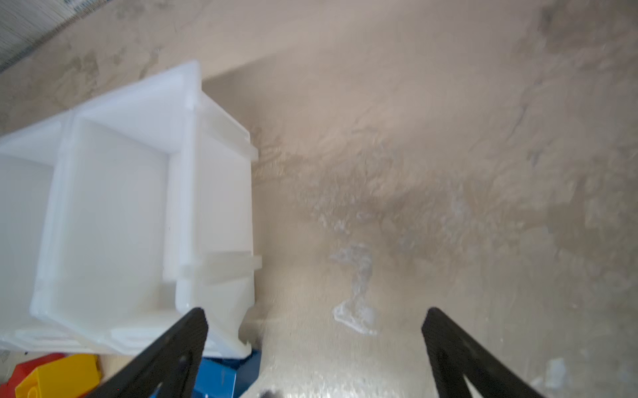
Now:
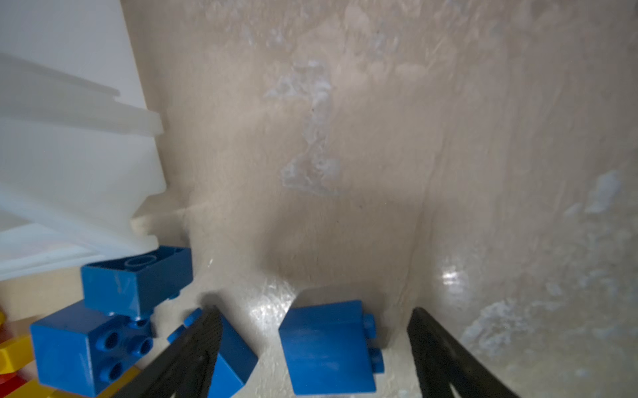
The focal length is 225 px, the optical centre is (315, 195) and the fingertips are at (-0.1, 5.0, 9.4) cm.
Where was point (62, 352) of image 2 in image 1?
out of view
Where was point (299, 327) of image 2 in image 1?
out of view
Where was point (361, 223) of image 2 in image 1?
[387, 358]
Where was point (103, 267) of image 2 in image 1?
[214, 361]
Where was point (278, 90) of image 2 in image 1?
[338, 256]
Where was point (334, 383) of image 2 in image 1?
out of view
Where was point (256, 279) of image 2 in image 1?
[306, 387]
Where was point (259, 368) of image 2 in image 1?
out of view
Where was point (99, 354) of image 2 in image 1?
out of view
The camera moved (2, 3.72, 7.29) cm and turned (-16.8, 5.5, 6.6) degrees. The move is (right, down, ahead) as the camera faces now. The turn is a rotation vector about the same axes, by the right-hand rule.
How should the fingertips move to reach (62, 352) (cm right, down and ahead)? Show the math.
In image 1: out of view, so can't triangulate
Depth ≈ 11.3 cm
Right of the camera ≈ -12.8 cm
Down from the camera ≈ 7.4 cm
Offset = (right, down, depth) − fingertips = (-12.8, 7.4, 11.3) − (-0.1, 5.0, 9.4) = (-12.7, 2.4, 1.9) cm
Between the fingers? no
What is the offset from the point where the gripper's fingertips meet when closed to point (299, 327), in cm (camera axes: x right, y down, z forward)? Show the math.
In image 1: out of view, so can't triangulate
Depth ≈ 10.2 cm
Right of the camera ≈ -0.7 cm
Down from the camera ≈ 5.6 cm
Offset = (right, down, depth) − fingertips = (-0.7, 5.6, 10.2) − (-0.1, 5.0, 9.4) = (-0.6, 0.6, 0.8) cm
Between the fingers? yes
